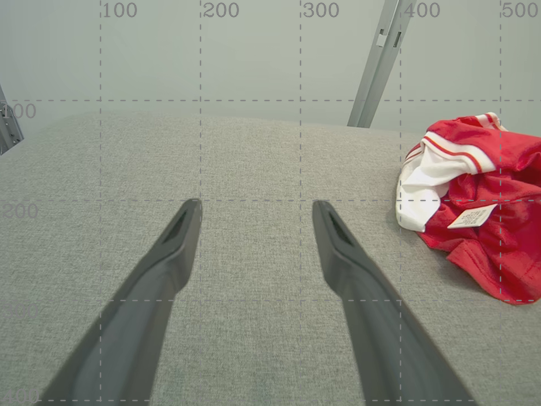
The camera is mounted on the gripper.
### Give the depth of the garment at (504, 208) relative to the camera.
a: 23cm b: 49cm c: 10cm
a

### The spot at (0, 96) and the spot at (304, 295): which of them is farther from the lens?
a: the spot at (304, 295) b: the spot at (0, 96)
b

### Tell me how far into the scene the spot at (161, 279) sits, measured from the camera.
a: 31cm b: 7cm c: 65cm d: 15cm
b

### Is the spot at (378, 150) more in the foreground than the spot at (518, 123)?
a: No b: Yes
b

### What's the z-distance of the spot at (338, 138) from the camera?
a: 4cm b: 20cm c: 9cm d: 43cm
d

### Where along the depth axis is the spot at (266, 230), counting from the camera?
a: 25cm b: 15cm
a

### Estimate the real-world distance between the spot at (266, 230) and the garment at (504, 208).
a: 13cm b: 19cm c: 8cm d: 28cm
b

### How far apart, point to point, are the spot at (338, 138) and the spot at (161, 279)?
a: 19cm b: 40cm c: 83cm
b

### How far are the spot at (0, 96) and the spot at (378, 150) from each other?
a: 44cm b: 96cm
b

